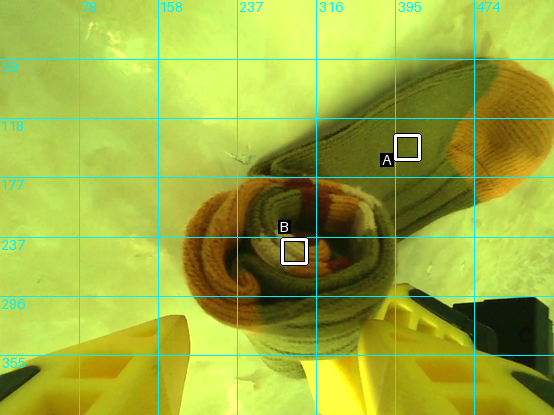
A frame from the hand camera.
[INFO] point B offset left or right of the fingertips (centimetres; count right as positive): 0.5
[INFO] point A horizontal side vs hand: right
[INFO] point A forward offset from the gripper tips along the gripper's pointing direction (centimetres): 6.5
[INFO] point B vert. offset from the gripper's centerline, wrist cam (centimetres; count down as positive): -2.6
